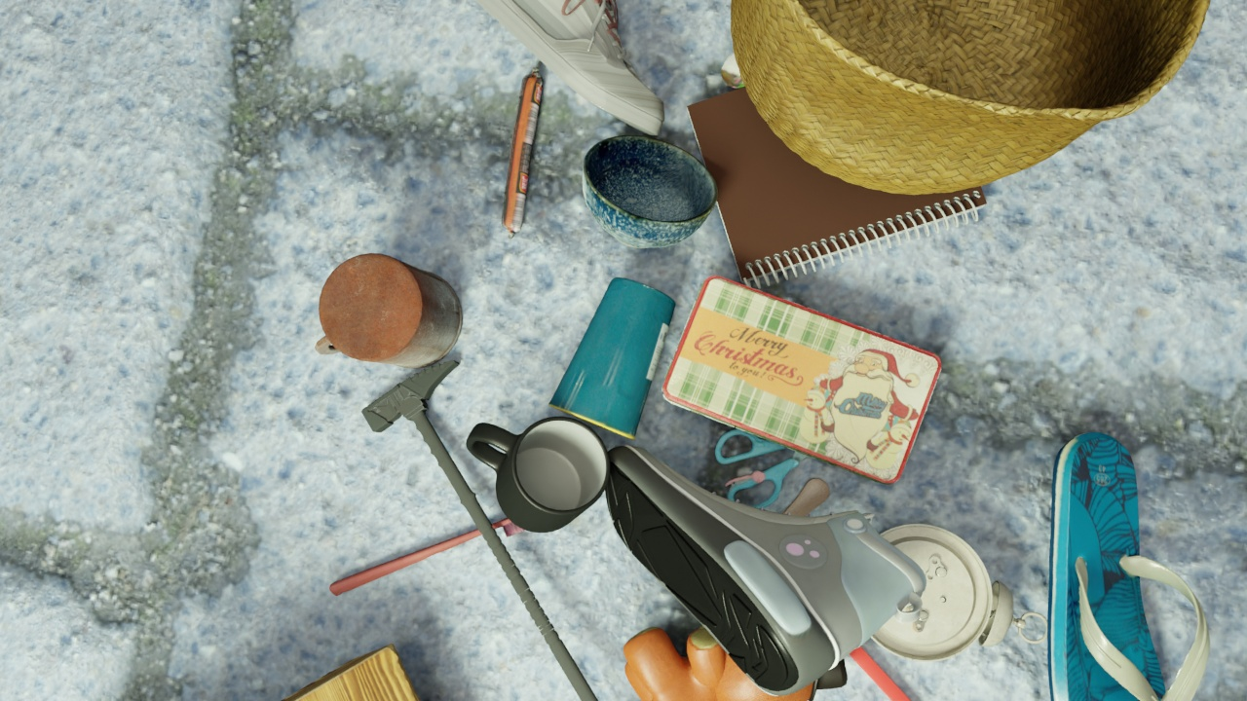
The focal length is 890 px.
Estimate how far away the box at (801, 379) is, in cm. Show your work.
Opposite edges: (682, 335), (921, 423)
Real size parallel to the image plane ≈ 21.0 cm
Size in pixels = sqrt((921 - 682)^2 + (423 - 335)^2) = 255 px
Distance = focal length * real size / size in pixels = 890 * 21.0 / 255 = 73.3 cm
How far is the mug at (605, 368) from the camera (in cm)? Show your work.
Opposite edges: (647, 286), (590, 423)
Real size parallel to the image plane ≈ 12.5 cm
Size in pixels = sqrt((647 - 590)^2 + (423 - 286)^2) = 148 px
Distance = focal length * real size / size in pixels = 890 * 12.5 / 148 = 75.2 cm
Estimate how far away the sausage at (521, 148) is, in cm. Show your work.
Opposite edges: (538, 61), (511, 235)
Real size parallel to the image plane ≈ 15.6 cm
Size in pixels = sqrt((538 - 511)^2 + (235 - 61)^2) = 176 px
Distance = focal length * real size / size in pixels = 890 * 15.6 / 176 = 78.9 cm
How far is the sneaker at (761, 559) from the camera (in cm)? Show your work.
Opposite edges: (614, 447), (827, 676)
Real size parallel to the image plane ≈ 24.5 cm
Size in pixels = sqrt((827 - 614)^2 + (676 - 447)^2) = 313 px
Distance = focal length * real size / size in pixels = 890 * 24.5 / 313 = 69.7 cm
